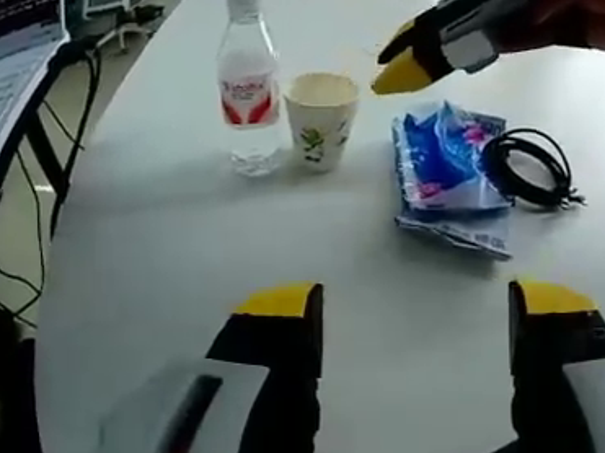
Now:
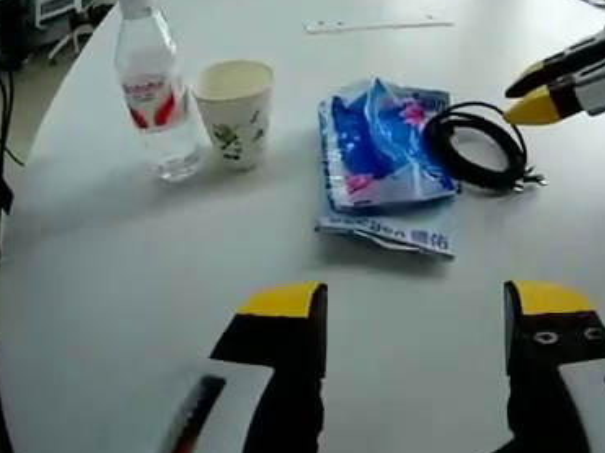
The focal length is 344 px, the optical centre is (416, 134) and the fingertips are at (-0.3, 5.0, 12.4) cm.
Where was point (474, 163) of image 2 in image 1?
[527, 181]
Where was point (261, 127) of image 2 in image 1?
[345, 135]
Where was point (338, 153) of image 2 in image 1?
[411, 164]
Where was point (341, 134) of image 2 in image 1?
[413, 148]
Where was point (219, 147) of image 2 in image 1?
[302, 149]
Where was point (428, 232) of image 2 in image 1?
[488, 235]
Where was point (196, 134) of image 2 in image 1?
[282, 135]
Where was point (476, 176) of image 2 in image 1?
[528, 193]
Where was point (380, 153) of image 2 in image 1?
[451, 166]
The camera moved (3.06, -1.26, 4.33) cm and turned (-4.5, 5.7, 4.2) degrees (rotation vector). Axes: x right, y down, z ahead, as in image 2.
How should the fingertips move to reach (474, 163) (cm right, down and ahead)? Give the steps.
In image 1: (527, 181)
Lens distortion: too large to triangulate
Depth by eye ≈ 31.3 cm
Right of the camera = (x − centre x) × depth ÷ focal length = (474 − 416) × 31.3 ÷ 344 = 5.3 cm
Down from the camera = (y − centre y) × depth ÷ focal length = (163 − 134) × 31.3 ÷ 344 = 2.6 cm
From the fingertips = (right, down, depth) − fingertips = (5.3, 2.6, 31.3) − (-0.3, 5.0, 12.4) = (5.6, -2.4, 18.9) cm
Between the fingers? no
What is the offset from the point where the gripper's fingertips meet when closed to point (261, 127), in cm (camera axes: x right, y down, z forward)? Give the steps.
In image 1: (345, 135)
Lens distortion: too large to triangulate
Depth by eye ≈ 27.1 cm
Right of the camera ≈ -13.1 cm
Down from the camera ≈ -0.5 cm
From the fingertips = (right, down, depth) − fingertips = (-13.1, -0.5, 27.1) − (-0.3, 5.0, 12.4) = (-12.8, -5.5, 14.7) cm
Between the fingers? no
